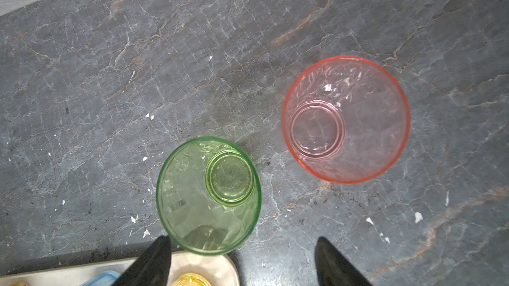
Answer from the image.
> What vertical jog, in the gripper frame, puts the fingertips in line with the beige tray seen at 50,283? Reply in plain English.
In the gripper frame, the vertical correction needed to align with the beige tray seen at 50,283 is 197 millimetres down.
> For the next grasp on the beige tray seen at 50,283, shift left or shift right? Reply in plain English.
With the gripper as reference, the beige tray seen at 50,283 sits to the left.
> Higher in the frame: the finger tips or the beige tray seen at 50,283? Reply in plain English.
In the frame, the finger tips appear higher than the beige tray seen at 50,283.
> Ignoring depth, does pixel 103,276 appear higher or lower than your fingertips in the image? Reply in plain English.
In the image, pixel 103,276 appears lower than the fingertips.
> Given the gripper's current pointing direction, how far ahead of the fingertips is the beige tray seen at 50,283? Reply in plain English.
The remaining forward travel before the fingers are even with the beige tray seen at 50,283 is 85 millimetres.
